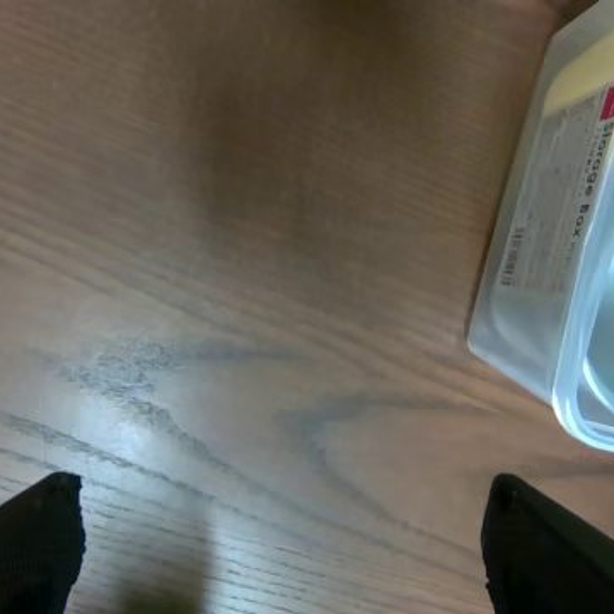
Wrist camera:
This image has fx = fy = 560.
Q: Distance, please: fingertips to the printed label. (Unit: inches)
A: About 7 in
